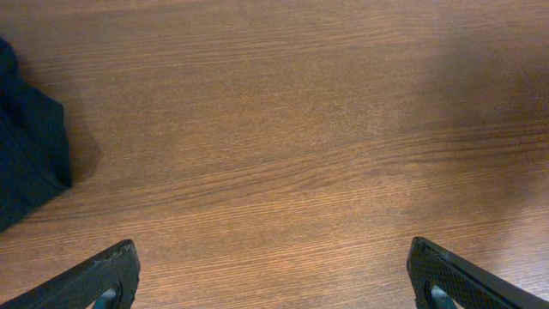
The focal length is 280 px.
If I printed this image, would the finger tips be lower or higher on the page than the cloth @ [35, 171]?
In the image, the finger tips appear lower than the cloth @ [35, 171].

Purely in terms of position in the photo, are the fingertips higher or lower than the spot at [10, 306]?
The fingertips are higher in the photo.

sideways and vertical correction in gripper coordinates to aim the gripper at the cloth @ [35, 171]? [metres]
The gripper should go 0.220m left and 0.052m down.

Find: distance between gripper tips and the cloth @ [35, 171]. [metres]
I estimate 0.271m.

